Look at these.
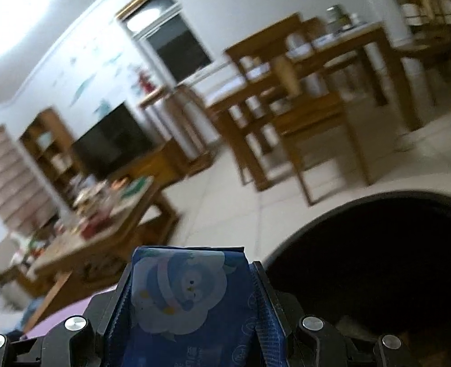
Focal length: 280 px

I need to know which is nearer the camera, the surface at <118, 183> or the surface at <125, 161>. surface at <118, 183>
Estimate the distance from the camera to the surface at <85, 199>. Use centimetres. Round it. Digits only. 224
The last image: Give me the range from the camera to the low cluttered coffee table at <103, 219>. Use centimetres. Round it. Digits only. 184
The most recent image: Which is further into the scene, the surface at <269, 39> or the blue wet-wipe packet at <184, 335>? surface at <269, 39>
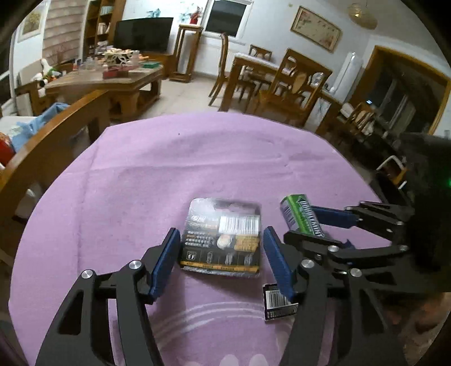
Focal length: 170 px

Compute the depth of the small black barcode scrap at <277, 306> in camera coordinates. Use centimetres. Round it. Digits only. 11
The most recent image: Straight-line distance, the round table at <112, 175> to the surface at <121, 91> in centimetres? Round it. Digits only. 143
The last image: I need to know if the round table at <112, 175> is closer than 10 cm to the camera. No
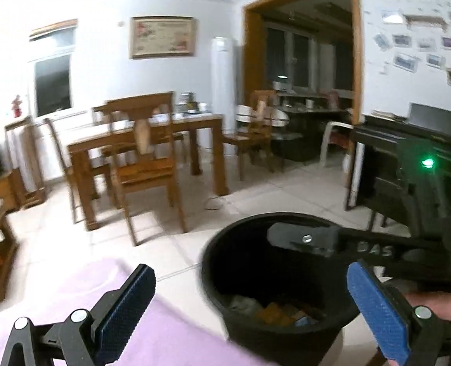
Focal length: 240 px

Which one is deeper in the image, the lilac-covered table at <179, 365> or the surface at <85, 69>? surface at <85, 69>
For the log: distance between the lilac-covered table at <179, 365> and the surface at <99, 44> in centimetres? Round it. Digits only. 364
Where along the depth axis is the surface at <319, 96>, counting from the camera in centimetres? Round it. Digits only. 385
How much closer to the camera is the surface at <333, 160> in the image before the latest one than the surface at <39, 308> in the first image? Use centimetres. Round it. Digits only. 59
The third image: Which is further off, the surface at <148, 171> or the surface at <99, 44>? surface at <99, 44>
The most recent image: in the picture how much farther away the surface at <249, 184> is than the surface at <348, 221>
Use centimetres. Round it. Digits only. 79
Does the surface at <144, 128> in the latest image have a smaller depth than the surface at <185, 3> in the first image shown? Yes
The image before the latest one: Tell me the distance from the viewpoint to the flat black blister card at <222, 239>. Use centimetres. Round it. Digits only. 13
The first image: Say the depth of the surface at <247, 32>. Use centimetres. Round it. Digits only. 297
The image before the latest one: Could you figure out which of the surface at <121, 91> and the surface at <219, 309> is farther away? surface at <121, 91>
